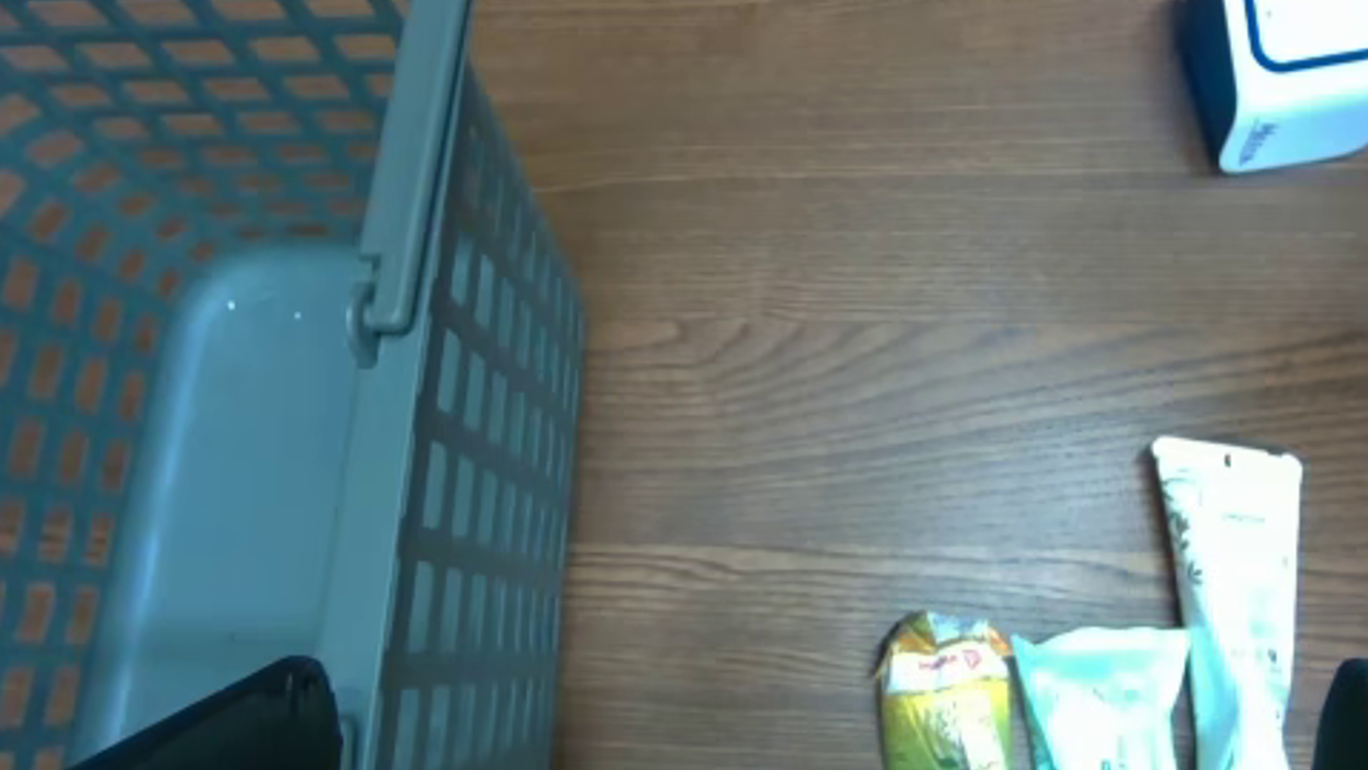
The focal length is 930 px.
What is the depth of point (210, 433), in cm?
49.1
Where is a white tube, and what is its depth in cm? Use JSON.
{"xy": [1229, 485], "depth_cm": 45.3}
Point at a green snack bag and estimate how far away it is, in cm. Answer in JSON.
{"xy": [943, 671], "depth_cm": 42.0}
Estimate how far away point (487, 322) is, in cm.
32.8
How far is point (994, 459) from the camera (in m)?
0.487
